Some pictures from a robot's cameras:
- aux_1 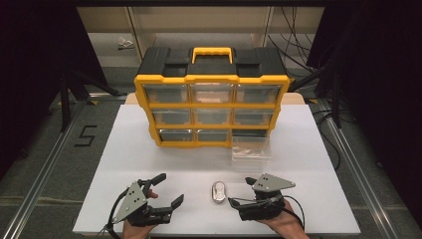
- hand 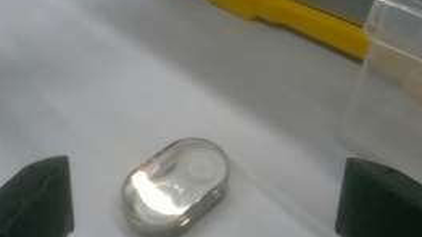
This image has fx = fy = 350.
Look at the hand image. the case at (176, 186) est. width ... 4.2 cm.
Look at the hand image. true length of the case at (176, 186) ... 6.3 cm.
